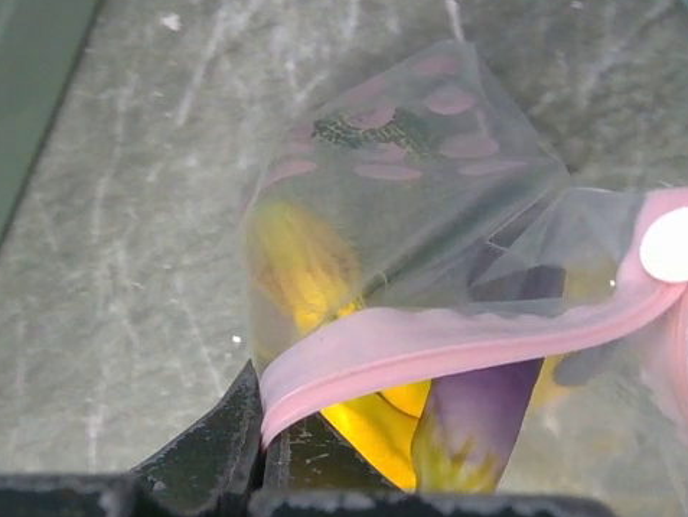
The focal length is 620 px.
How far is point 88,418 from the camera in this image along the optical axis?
1.469 feet

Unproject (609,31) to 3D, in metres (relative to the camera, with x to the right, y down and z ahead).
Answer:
(0.158, -0.135, 0.390)

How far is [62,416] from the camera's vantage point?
0.451 m

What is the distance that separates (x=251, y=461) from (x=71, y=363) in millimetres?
414

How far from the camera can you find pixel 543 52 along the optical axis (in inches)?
15.56

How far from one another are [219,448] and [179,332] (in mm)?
362

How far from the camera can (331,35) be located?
0.412 meters

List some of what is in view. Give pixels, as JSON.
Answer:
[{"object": "zip-top bag", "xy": [416, 191]}]

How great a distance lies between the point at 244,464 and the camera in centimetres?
8.2

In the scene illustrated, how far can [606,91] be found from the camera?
1.283 ft

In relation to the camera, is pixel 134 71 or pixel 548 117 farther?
pixel 134 71

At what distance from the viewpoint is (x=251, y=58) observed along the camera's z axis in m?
0.420

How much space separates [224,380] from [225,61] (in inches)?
8.61

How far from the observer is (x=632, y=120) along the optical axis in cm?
39.0

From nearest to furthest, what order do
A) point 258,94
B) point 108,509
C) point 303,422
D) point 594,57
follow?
point 108,509 → point 303,422 → point 594,57 → point 258,94

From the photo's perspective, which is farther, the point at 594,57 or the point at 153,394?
the point at 153,394

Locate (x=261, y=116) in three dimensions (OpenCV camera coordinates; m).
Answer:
(-0.056, -0.095, 0.421)

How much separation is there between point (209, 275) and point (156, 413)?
111 millimetres
